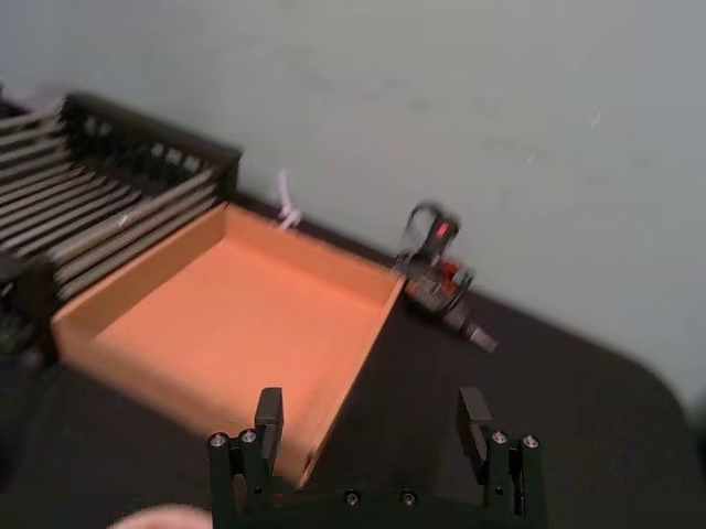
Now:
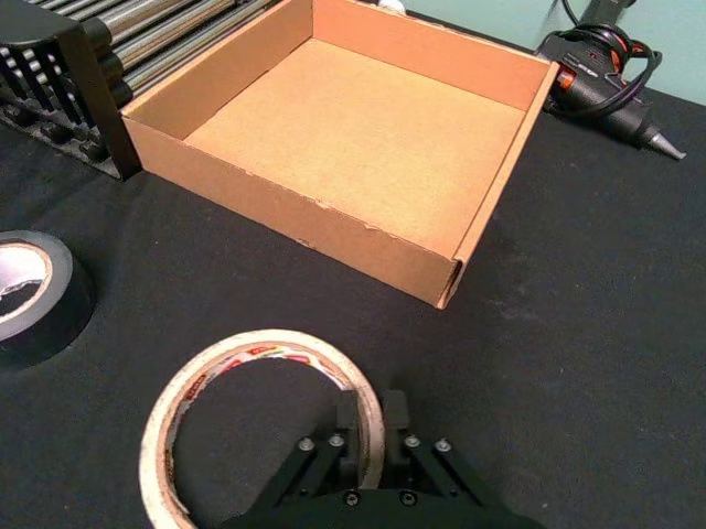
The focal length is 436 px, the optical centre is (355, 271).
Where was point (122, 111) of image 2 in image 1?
[54, 318]
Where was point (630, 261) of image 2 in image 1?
[452, 435]
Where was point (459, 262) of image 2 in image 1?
[312, 449]
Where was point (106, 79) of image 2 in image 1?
[44, 297]
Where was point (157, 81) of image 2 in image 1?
[87, 288]
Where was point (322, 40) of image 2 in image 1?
[232, 239]
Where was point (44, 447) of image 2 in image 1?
out of view
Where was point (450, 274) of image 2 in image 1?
[305, 459]
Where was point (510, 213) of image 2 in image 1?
[365, 396]
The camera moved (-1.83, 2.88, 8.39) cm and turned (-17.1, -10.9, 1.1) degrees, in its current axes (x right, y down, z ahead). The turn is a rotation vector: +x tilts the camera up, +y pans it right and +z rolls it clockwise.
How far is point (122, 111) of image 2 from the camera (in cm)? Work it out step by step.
Same point in image 1: (54, 318)
Lens distortion: small
Without the rotation = (54, 318) rotated by (17.1, 10.9, -1.1) degrees = (161, 193)
Parallax in y = 193 − 111 = 82 px
Pixels from centre = 193 − 271 = -78 px
Depth = (focal length × move down − pixels from centre × move ahead) ÷ parallax = (436 × 2.88 − (-78) × 8.39) ÷ 82 = (1255.68 − (-654.42)) ÷ 82 = 1910.1 ÷ 82 = 23.3 cm
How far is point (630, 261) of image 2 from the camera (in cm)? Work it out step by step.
Same point in image 1: (452, 435)
Lens distortion: small
Without the rotation = (452, 435) rotated by (17.1, 10.9, -1.1) degrees = (537, 300)
Parallax in x = 537 − 630 = -93 px
Pixels from centre = 537 − 355 = 182 px
Depth = (focal length × move right − pixels from centre × move ahead) ÷ parallax = (436 × (-1.83) − 182 × 8.39) ÷ (-93) = (-797.88 − 1526.98) ÷ (-93) = -2324.86 ÷ (-93) = 25.0 cm
